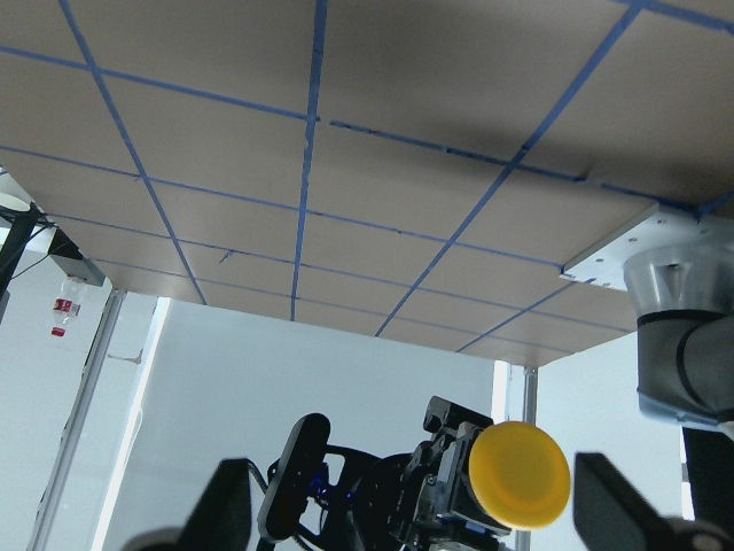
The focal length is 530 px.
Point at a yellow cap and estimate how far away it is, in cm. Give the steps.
Location: (518, 467)
Opposite edges: (519, 423), (519, 528)
Size in pixels = 528 - 423 = 105 px
Real size ≈ 4.8 cm
Depth = focal length * real size / size in pixels = 530 * 4.8 / 105 = 24.2 cm
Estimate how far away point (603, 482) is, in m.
0.127
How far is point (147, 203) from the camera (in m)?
0.892
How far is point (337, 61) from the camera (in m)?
0.514
